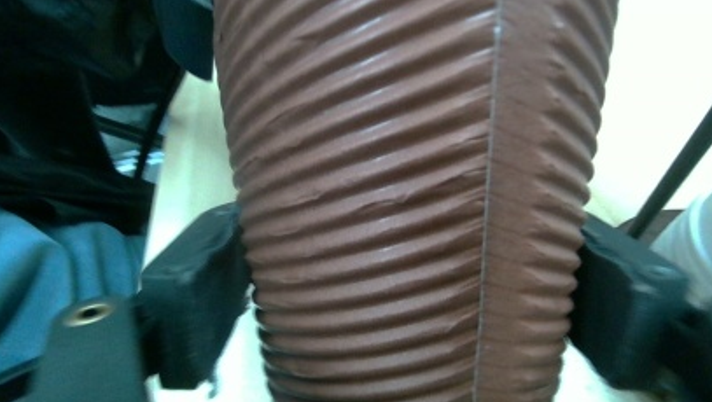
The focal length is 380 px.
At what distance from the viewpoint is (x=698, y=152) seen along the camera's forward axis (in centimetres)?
12.8

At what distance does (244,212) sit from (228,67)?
0.03 m

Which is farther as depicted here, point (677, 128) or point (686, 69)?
point (686, 69)

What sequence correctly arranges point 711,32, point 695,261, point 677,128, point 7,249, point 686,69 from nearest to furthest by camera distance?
point 695,261 < point 7,249 < point 677,128 < point 686,69 < point 711,32

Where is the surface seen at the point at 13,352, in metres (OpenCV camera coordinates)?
(-0.156, 0.069, 0.173)

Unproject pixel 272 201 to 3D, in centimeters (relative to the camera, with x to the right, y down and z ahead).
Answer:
(-1.4, 0.0, 6.6)

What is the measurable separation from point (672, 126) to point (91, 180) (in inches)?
16.49

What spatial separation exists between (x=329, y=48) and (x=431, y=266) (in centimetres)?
3.5

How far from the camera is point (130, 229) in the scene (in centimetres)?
31.7

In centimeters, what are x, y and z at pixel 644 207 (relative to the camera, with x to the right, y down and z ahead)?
(12.2, 0.3, 15.8)

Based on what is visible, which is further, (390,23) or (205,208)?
(205,208)

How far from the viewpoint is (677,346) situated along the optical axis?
6.2 centimetres

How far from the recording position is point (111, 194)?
303mm

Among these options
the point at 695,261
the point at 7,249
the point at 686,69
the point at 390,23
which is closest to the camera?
the point at 390,23

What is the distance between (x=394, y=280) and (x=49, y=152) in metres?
0.44

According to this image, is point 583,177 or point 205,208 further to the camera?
point 205,208

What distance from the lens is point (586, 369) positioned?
171 millimetres

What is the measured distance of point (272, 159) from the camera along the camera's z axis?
2.52 inches

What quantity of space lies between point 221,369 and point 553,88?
0.658 feet

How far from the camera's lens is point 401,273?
0.06m

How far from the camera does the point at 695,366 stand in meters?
0.06

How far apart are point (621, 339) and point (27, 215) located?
32.8 centimetres

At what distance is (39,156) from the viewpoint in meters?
0.37
